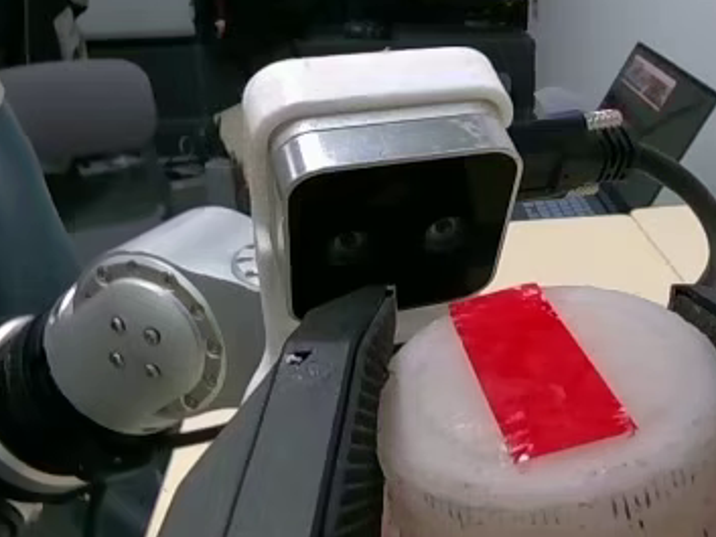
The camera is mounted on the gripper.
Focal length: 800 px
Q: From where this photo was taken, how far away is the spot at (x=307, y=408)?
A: Roughly 2.9 in
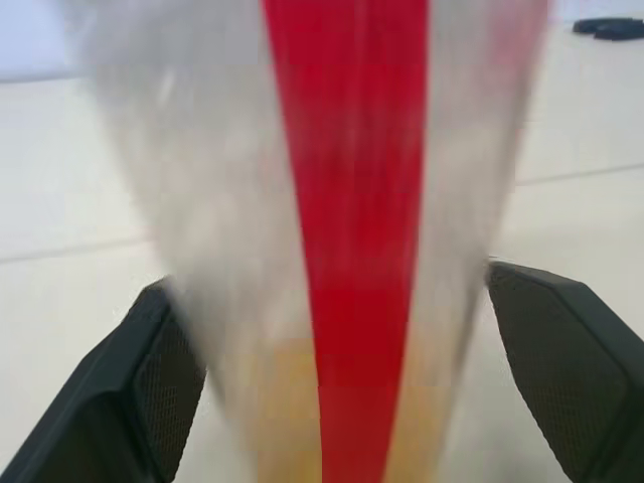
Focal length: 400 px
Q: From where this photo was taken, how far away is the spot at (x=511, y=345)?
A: Roughly 3.3 in
